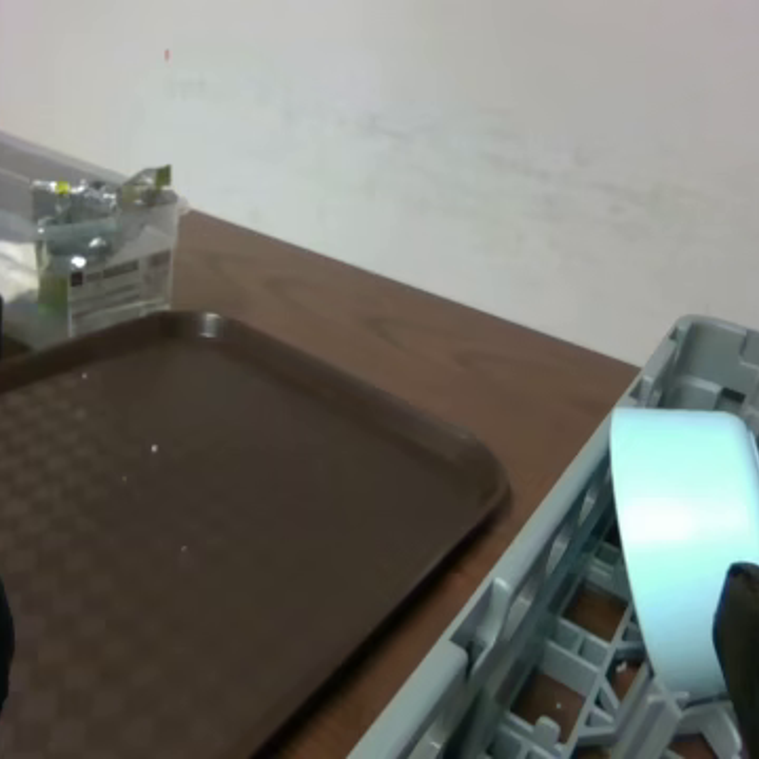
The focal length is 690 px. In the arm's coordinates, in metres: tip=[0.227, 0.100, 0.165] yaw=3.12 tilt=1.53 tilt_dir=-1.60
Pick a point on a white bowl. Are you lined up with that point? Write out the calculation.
White bowl: at (692, 492)
Going straight down, the gripper lands: below the image
Error right in the image ≈ 0.117 m
Error up in the image ≈ 0.124 m
Image right, in the arm's axes = (cos(yaw), sin(yaw)) = (cos(3.12), sin(3.12)) = (-1.000, 0.022)
Image up, in the arm's axes = (-sin(yaw), cos(yaw)) = (-0.022, -1.000)
Move = error right · image right + error up · image up = 0.117 · (-1.000, 0.022) + 0.124 · (-0.022, -1.000) = (-0.120, -0.121) m
Goal = tip + move = (0.227, 0.100) + (-0.120, -0.121) = (0.107, -0.021) m
Distance to move = √((-0.120)² + (-0.121)²) = 0.170 m
Lined up (within 0.02 m)? 0.170 ≥ 0.02, so no
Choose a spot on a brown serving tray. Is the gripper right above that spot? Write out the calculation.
Brown serving tray: at (213, 502)
Going straight down, the gripper lands: below the image
Error right in the image ≈ -0.067 m
Error up in the image ≈ 0.229 m
Image right, in the arm's axes = (cos(yaw), sin(yaw)) = (cos(3.12), sin(3.12)) = (-1.000, 0.022)
Image up, in the arm's axes = (-sin(yaw), cos(yaw)) = (-0.022, -1.000)
Move = error right · image right + error up · image up = -0.067 · (-1.000, 0.022) + 0.229 · (-0.022, -1.000) = (0.062, -0.230) m
Goal = tip + move = (0.227, 0.100) + (0.062, -0.230) = (0.289, -0.130) m
Distance to move = √(0.062² + (-0.230)²) = 0.238 m
Lined up (within 0.02 m)? 0.238 ≥ 0.02, so no
